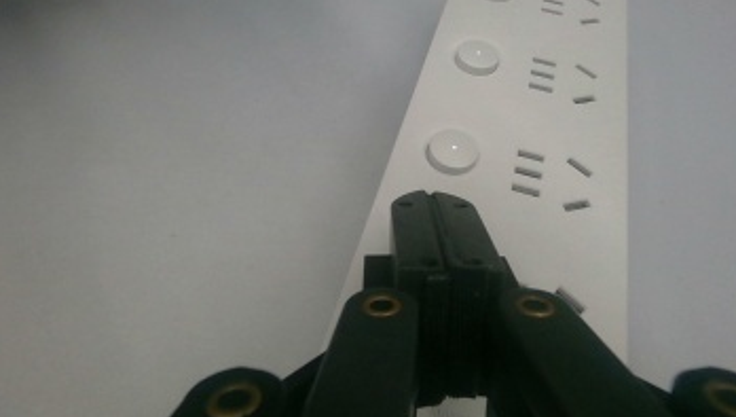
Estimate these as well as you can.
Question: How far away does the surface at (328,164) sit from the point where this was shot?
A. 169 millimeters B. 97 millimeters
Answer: A

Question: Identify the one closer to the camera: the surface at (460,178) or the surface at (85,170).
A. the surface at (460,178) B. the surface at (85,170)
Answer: A

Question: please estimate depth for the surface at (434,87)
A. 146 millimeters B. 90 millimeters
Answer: A

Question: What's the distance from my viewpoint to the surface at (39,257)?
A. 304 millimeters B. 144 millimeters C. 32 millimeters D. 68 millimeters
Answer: B

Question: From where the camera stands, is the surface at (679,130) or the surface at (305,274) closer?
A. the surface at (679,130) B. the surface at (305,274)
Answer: B

